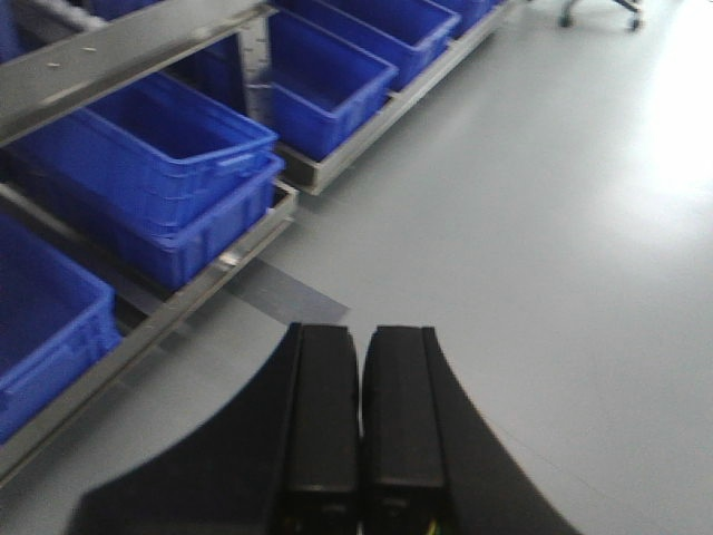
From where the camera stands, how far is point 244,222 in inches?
46.03

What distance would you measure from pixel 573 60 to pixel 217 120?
79.37 inches

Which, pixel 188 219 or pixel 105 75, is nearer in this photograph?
pixel 105 75

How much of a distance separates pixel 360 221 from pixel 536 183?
0.640m

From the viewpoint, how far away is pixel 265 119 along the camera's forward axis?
4.063ft

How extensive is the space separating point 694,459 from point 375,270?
84.2 cm

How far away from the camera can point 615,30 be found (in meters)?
2.858

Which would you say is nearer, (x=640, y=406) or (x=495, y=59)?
(x=640, y=406)

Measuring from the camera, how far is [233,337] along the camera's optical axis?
4.265ft

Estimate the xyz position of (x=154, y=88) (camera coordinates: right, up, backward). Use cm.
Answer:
(-38.5, 31.4, -112.2)

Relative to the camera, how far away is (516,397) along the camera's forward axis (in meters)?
1.286

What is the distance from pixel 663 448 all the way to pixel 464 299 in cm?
54.8

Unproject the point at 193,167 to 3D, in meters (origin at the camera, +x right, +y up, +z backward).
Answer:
(-0.248, 0.124, -0.906)

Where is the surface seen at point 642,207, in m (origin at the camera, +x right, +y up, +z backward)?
(0.977, 0.116, -1.814)

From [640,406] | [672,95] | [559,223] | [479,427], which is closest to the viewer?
[479,427]

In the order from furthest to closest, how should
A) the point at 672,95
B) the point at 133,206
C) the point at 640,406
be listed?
the point at 672,95 > the point at 640,406 > the point at 133,206

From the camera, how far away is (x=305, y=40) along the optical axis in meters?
1.579

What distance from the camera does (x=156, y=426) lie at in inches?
44.74

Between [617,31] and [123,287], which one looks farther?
[617,31]

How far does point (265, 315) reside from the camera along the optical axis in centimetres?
135.5

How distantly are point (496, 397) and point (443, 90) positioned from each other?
136.5 centimetres

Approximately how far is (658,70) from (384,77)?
5.863ft

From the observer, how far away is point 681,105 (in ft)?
7.778
